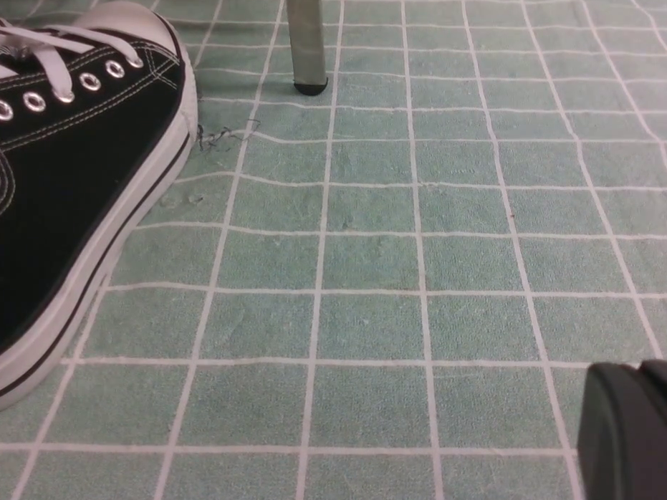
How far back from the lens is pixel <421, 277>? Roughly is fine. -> 295mm
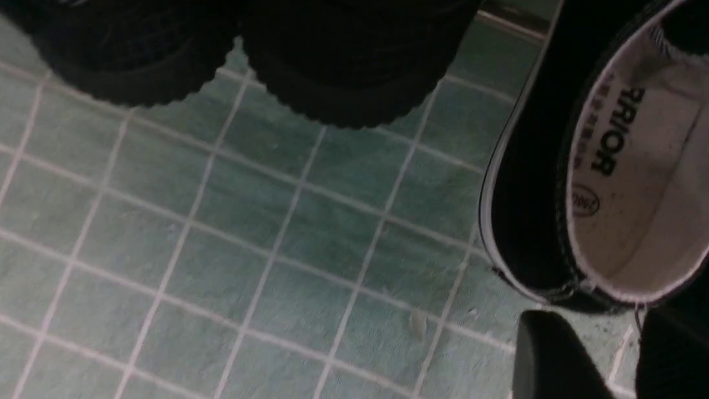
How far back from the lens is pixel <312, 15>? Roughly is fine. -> 191mm
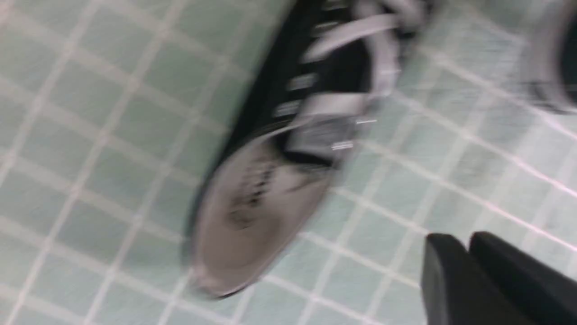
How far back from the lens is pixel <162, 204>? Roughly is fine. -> 291mm
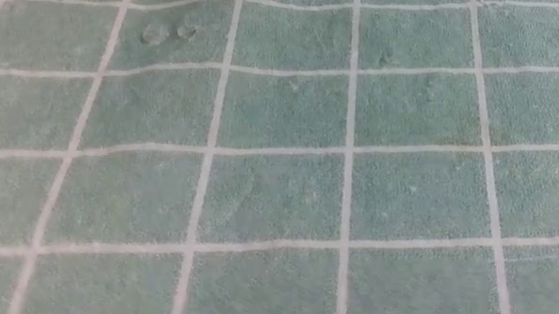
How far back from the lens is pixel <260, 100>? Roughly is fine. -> 313mm
